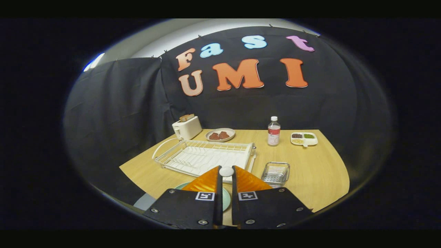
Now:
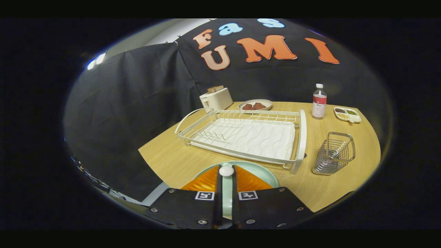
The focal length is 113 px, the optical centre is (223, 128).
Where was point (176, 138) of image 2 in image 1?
[153, 161]
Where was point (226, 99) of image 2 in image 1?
[195, 128]
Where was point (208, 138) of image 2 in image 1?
[179, 164]
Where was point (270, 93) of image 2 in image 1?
[236, 122]
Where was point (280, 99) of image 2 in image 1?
[244, 127]
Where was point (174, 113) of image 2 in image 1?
[148, 136]
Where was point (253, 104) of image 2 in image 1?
[218, 133]
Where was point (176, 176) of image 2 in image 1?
[157, 190]
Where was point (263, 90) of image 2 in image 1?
[229, 118]
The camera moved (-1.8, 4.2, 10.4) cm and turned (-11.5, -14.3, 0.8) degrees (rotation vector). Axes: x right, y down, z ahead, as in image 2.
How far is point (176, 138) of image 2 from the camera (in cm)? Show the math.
Same point in image 1: (153, 161)
Lens distortion: too large to triangulate
Estimated depth ≈ 55.0 cm
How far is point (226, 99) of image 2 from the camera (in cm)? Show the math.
Same point in image 1: (195, 128)
Lens distortion: too large to triangulate
Estimated depth ≈ 71.5 cm
